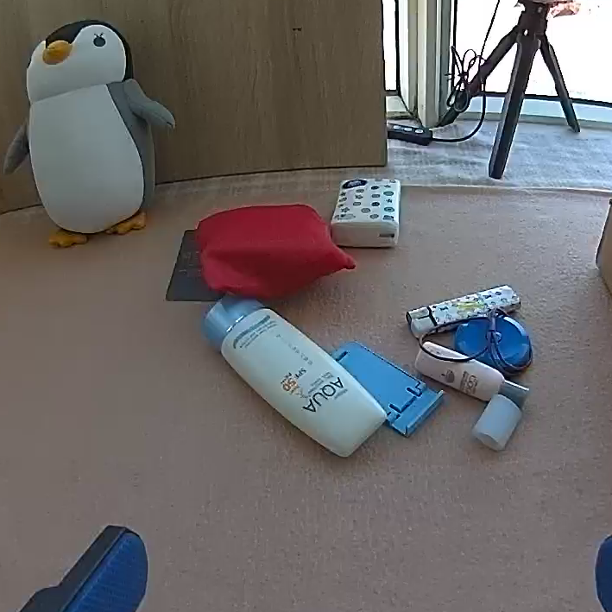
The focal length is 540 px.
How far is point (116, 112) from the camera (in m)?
0.390
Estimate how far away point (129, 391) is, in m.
0.339
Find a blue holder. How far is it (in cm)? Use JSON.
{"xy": [389, 398], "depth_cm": 32.4}
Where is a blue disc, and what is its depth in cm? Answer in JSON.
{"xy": [493, 342], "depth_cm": 33.8}
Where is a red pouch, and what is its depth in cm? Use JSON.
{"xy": [268, 251], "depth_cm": 34.9}
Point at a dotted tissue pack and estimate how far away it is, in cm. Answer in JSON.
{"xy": [365, 212], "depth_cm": 41.1}
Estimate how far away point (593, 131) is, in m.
0.592
